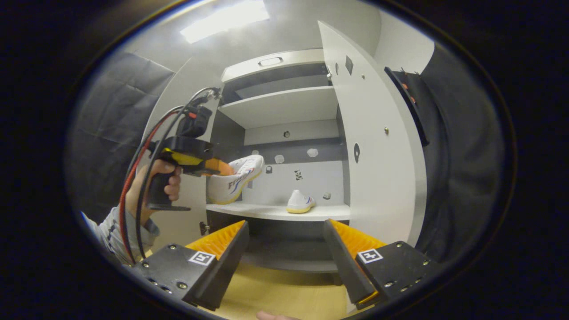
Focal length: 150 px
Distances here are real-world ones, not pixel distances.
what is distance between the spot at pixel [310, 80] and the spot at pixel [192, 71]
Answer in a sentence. distance from the spot at pixel [310, 80] to the spot at pixel [192, 71] is roughly 51.8 centimeters
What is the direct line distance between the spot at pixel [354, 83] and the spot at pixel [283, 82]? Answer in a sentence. The direct distance between the spot at pixel [354, 83] and the spot at pixel [283, 82] works out to 48.9 centimeters.
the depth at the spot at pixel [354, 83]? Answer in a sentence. The distance from the camera to the spot at pixel [354, 83] is 19.7 centimeters.
